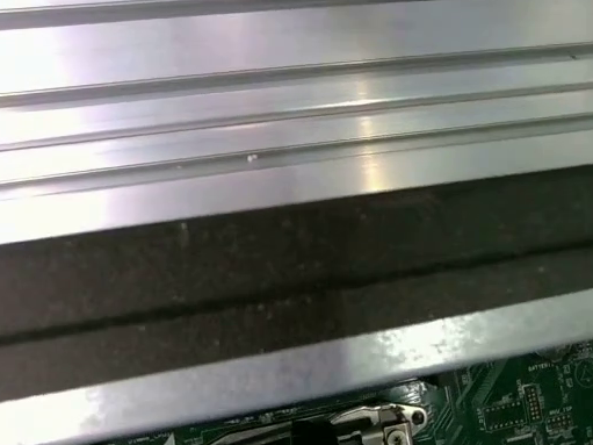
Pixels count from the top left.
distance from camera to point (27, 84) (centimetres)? approx. 21 cm
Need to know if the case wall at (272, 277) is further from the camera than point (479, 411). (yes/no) no
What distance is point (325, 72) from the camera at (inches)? approx. 9 in
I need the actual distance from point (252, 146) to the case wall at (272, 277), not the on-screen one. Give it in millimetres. approx. 190 mm
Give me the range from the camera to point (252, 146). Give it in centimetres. approx. 23 cm
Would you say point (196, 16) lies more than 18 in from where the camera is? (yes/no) no
